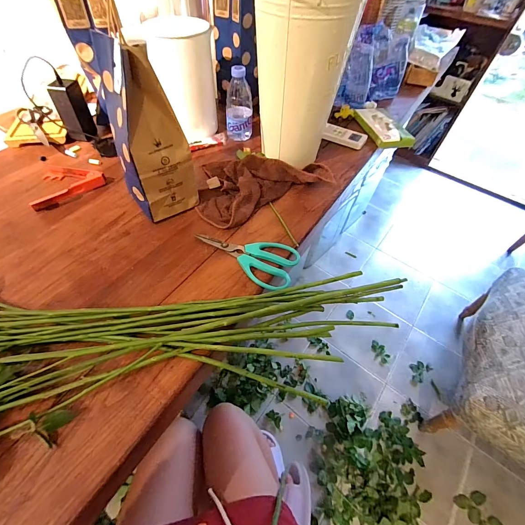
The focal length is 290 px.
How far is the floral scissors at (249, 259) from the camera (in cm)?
49.7
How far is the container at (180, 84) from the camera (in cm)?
67.2
